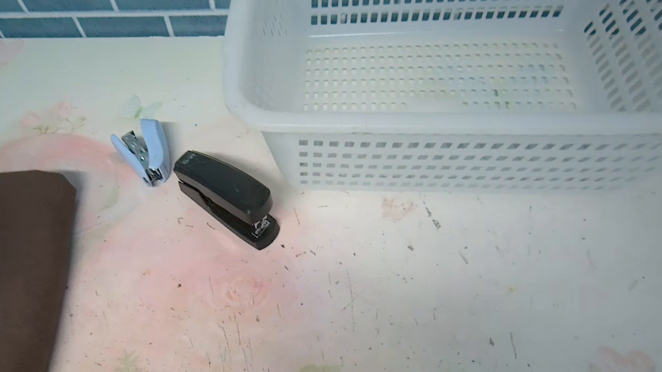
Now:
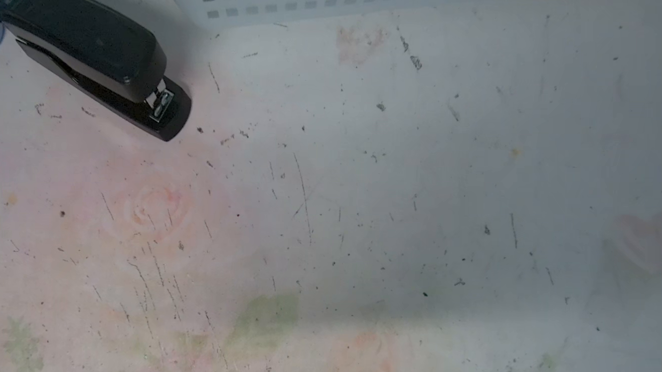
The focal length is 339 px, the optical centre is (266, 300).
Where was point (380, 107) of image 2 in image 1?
[410, 248]
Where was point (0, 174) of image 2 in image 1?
[144, 254]
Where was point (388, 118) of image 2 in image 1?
[415, 255]
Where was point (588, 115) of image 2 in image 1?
[565, 272]
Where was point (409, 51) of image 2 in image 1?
[431, 217]
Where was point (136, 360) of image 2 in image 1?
out of view
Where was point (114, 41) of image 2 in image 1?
[243, 189]
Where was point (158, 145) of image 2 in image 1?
[253, 251]
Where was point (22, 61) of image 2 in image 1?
[176, 192]
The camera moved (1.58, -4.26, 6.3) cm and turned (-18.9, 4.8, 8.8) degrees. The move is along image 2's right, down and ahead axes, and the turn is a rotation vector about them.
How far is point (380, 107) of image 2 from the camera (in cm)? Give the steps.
Same point in image 1: (410, 248)
Lens distortion: small, but non-square pixels can throw off triangulation
Estimated depth: about 19.8 cm
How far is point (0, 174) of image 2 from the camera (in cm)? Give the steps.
Same point in image 1: (144, 254)
Lens distortion: small, but non-square pixels can throw off triangulation
Estimated depth: about 20.6 cm
